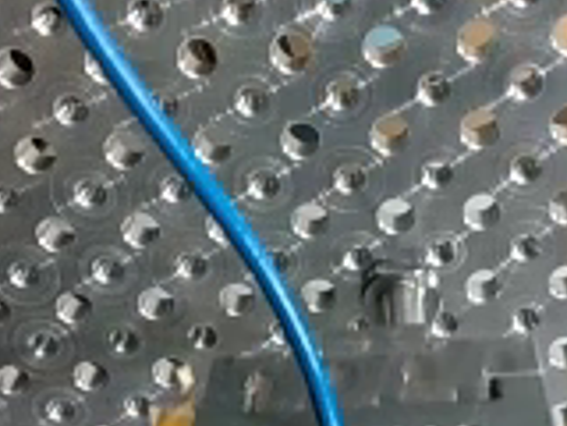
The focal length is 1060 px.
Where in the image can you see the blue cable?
(154, 115)

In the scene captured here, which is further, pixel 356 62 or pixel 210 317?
pixel 210 317

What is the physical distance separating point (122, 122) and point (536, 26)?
0.09 metres

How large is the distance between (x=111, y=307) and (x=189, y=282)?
0.83 inches

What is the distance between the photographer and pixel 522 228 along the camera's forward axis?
0.807ft

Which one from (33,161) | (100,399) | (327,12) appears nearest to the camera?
(327,12)

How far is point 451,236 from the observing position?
24.9 cm

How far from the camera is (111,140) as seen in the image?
0.25 m

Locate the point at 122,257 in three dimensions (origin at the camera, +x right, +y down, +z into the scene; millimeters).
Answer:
(-38, 11, 259)

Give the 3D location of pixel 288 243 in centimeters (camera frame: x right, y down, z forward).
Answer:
(0.1, 0.7, 25.3)

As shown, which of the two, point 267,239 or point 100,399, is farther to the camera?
point 100,399

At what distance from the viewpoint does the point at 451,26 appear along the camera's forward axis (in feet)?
0.75

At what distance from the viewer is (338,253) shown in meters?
0.25

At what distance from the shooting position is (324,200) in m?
0.25

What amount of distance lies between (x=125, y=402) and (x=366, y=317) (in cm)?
6.9

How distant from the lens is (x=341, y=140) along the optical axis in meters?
0.24

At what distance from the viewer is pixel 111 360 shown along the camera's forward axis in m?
0.27

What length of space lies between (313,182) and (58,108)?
0.192 ft
